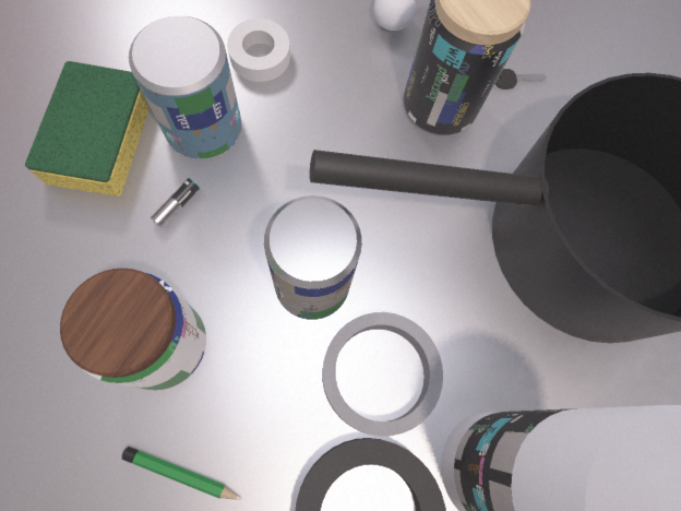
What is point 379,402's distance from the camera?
43.5 cm

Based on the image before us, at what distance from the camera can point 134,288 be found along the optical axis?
340mm

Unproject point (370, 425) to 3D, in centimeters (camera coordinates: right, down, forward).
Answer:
(2.3, 13.2, 40.6)

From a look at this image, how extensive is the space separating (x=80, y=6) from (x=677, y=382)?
2.225ft

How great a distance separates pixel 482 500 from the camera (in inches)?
12.69

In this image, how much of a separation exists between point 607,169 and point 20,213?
552 mm

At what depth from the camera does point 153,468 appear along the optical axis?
40.1 centimetres

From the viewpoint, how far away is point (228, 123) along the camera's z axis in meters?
0.459

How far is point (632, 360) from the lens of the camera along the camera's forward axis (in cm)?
45.7

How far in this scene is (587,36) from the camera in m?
0.562

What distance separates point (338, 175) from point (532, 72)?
0.317m

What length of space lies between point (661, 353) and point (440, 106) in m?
0.294

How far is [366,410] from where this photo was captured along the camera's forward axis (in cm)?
43.2

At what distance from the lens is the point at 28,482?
1.320ft

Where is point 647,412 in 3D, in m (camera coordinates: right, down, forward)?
(0.125, 0.064, 0.213)

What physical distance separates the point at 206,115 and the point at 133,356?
204 millimetres

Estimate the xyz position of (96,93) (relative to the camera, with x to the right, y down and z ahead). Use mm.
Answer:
(-219, -146, 466)
